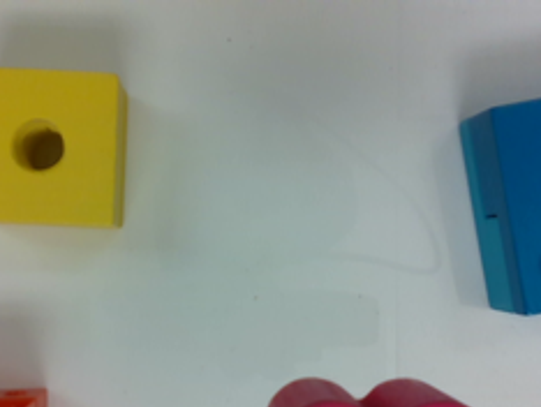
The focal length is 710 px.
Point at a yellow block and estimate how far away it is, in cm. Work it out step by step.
Location: (42, 132)
Edges: (40, 222), (46, 71)
Apparent size = sqrt((46 - 40)**2 + (222 - 71)**2) = 151 px
Actual size ~ 4.8 cm
Distance = focal length * actual size / apparent size = 710 * 4.8 / 151 = 22.6 cm
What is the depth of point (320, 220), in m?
0.26
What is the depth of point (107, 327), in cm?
26.3
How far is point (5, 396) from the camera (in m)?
0.25
